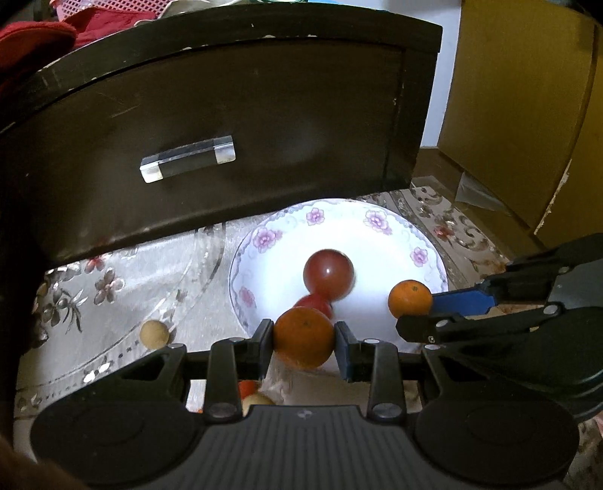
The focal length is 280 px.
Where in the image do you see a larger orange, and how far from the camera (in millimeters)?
(304, 337), 134 millimeters

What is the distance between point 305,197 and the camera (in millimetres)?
324

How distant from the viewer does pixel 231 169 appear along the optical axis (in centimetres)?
26.7

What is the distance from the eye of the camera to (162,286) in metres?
0.251

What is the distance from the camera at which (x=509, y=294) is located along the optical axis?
134 millimetres

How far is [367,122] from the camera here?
0.273 m

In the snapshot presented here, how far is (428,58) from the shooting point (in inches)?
8.80

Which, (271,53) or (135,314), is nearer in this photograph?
(271,53)

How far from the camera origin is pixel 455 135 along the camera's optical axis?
2.375 feet

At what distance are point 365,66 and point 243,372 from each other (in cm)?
27.6

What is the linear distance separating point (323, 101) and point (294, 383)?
25.2cm

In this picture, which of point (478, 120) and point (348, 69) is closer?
point (348, 69)

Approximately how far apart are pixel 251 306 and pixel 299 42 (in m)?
0.230

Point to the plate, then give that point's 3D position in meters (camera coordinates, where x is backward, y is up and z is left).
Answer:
[422,241], at (-0.244, 0.018, -0.110)

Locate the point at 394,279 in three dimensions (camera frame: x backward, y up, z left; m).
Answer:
(-0.248, -0.017, -0.083)

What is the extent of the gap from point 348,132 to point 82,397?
305mm

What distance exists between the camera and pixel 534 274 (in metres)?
0.117

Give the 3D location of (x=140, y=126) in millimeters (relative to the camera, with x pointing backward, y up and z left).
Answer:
(-199, 120, 146)
